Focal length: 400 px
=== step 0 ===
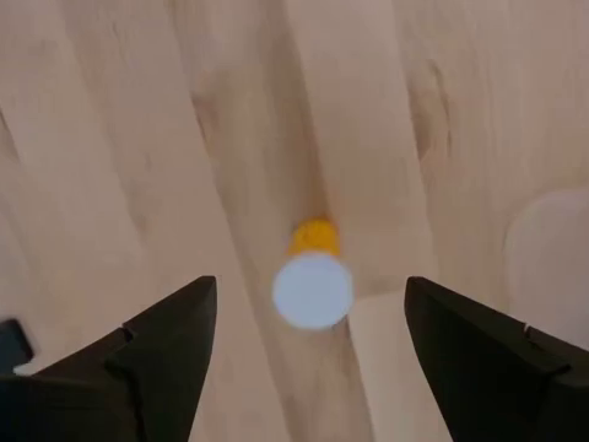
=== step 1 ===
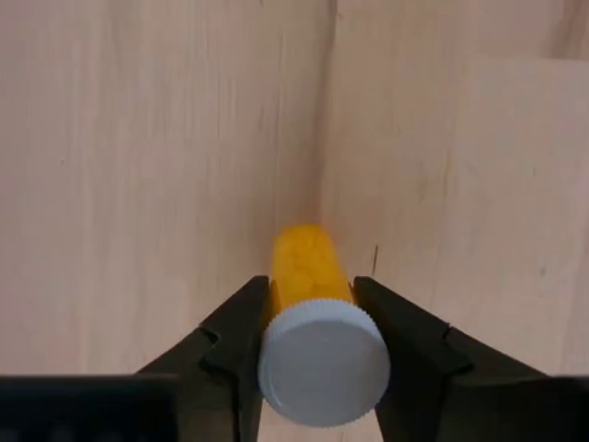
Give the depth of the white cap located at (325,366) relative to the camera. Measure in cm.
The depth is 7.7 centimetres.

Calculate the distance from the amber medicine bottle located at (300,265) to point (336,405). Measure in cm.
Close to 3.7 centimetres.

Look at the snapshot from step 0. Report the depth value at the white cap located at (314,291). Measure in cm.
Maybe 12.9 centimetres.

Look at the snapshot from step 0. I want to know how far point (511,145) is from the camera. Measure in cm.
17.2 centimetres or so.

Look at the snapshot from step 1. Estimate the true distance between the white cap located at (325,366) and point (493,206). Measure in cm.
Close to 9.5 centimetres.

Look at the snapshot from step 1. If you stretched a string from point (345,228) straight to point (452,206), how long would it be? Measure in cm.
Around 3.8 centimetres, point to point.

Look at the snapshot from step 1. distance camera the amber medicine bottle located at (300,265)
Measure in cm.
Around 10.5 centimetres.

